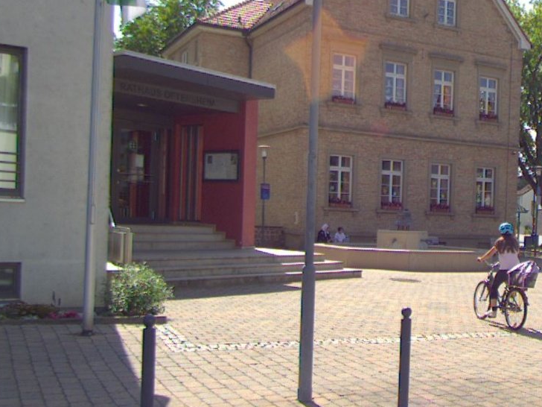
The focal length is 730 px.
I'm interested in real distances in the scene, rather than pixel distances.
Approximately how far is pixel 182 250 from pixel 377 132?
59.1 feet

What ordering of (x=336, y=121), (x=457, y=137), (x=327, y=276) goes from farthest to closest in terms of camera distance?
1. (x=457, y=137)
2. (x=336, y=121)
3. (x=327, y=276)

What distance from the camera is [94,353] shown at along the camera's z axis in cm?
762

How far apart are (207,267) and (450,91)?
70.2ft

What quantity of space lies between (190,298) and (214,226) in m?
6.71

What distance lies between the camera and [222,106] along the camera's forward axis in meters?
18.4

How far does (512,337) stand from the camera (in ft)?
29.6

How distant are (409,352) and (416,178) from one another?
2474cm

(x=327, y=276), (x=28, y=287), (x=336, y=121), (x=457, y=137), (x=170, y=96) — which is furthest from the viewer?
(x=457, y=137)

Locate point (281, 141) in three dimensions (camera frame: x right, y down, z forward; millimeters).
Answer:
(536, -2554, 32109)

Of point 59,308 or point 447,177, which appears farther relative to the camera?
point 447,177

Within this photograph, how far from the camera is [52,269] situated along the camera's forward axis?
35.4 feet

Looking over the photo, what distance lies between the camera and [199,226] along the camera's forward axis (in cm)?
1850

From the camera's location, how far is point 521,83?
37.7m

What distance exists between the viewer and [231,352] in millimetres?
7899

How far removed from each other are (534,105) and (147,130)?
88.9ft

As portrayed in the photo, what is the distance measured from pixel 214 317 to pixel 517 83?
108 ft

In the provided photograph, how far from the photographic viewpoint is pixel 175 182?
1980 cm

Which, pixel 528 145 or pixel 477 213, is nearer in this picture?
pixel 477 213

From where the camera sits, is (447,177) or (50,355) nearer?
(50,355)

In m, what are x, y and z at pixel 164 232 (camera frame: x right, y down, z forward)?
(-2.35, 0.64, 17.53)

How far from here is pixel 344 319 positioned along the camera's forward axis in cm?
1026

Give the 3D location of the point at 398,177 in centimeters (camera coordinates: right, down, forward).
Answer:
(565, -111, 3195)
